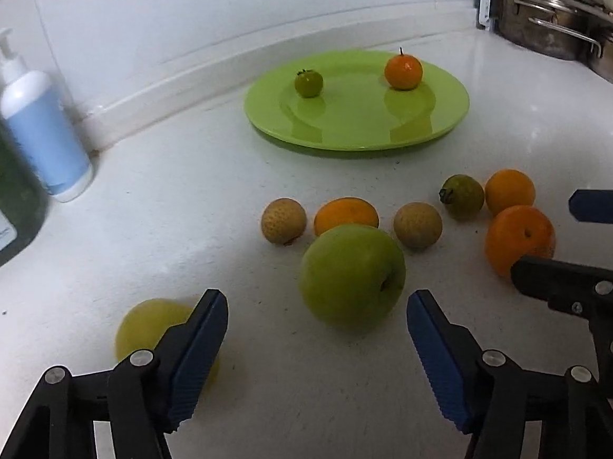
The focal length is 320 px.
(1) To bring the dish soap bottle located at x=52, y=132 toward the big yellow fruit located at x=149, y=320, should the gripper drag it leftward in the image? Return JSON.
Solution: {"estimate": "no"}
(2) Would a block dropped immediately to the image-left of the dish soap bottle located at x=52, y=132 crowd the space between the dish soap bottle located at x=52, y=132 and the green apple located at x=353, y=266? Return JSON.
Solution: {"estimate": "no"}
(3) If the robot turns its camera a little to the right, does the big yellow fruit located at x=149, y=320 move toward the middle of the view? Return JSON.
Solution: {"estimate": "no"}
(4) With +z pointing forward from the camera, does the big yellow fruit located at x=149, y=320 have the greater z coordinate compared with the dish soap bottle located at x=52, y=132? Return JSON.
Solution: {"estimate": "no"}
